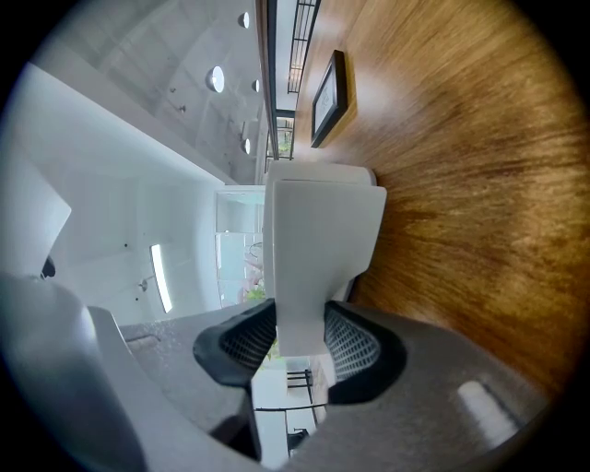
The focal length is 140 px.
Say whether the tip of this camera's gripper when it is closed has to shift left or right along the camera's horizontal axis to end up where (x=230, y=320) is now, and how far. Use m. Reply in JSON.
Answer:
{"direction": "left", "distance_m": 0.027}

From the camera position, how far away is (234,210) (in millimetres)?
3260

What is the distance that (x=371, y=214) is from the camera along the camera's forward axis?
0.285 feet

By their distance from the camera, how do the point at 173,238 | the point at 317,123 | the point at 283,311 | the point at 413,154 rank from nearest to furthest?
1. the point at 413,154
2. the point at 283,311
3. the point at 317,123
4. the point at 173,238

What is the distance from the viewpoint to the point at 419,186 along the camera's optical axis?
63 mm

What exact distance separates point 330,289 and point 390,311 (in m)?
0.05

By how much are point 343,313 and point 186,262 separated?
3.96m

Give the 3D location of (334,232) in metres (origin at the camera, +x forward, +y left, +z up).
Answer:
(0.087, -0.023, 0.001)

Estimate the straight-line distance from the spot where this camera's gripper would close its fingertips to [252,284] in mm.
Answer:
151

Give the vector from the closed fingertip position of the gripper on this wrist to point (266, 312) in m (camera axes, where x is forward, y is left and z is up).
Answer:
(-0.021, 0.014, 0.001)

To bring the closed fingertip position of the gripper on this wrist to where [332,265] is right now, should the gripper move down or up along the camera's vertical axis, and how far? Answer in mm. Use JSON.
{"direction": "up", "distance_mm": 31}

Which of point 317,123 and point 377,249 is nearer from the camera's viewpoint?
point 377,249

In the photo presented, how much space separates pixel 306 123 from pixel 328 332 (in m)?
0.54

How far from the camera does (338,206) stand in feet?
0.27

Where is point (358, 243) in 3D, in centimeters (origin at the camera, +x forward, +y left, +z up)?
(9.2, -4.2, -0.7)

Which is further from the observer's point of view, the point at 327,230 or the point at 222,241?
the point at 222,241

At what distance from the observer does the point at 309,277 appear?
9.3cm

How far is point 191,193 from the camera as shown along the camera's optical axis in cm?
271.4

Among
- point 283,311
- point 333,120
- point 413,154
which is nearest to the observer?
point 413,154

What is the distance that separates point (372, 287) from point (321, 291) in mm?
48

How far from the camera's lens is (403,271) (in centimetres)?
7.7

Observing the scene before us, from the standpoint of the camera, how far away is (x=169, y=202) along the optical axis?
2.45 metres

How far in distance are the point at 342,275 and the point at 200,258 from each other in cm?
372.7

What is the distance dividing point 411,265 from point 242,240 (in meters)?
3.21

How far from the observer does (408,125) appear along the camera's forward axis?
0.06 metres

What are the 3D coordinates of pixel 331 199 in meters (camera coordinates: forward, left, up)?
(0.081, -0.020, 0.021)

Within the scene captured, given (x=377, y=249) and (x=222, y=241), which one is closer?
(x=377, y=249)
